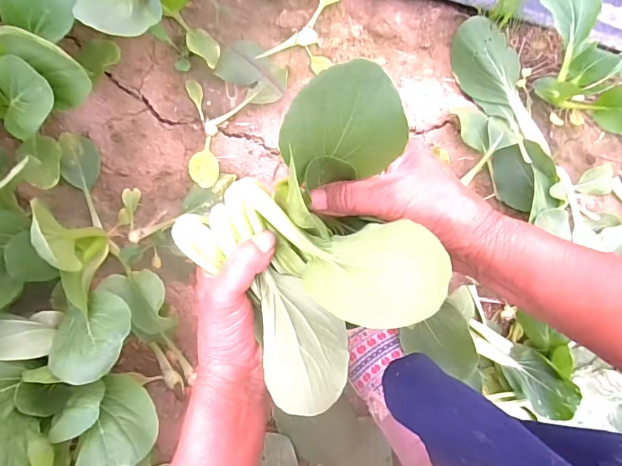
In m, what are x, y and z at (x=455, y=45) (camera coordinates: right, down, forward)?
(0.172, -0.222, 0.486)

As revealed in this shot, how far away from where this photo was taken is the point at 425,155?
0.949ft

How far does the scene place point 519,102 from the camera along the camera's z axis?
1.549 feet

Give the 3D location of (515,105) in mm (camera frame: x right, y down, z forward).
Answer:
(236, -148, 473)

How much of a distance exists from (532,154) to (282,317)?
355mm

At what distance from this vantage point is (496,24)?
47.0 cm

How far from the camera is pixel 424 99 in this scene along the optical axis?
1.549 ft

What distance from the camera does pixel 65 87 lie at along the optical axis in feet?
1.080

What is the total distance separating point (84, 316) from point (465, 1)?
51.4 cm

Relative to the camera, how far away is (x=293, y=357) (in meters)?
0.271

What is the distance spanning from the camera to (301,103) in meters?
0.241

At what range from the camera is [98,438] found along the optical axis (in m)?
0.323

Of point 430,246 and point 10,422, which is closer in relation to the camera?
point 430,246

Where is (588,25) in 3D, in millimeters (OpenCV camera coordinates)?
(291, -217, 428)

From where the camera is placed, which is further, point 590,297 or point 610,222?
point 610,222

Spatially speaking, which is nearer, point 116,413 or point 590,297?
point 590,297

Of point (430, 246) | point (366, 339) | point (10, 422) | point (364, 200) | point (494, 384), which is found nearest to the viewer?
point (430, 246)

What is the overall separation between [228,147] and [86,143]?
145 mm

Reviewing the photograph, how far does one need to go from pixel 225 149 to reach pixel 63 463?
31.5 cm

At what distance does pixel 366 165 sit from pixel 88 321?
0.857ft

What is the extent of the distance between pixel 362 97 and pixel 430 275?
0.106 m

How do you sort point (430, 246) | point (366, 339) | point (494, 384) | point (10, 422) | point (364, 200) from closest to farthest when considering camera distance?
point (430, 246) → point (364, 200) → point (10, 422) → point (366, 339) → point (494, 384)

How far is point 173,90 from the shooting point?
0.447m
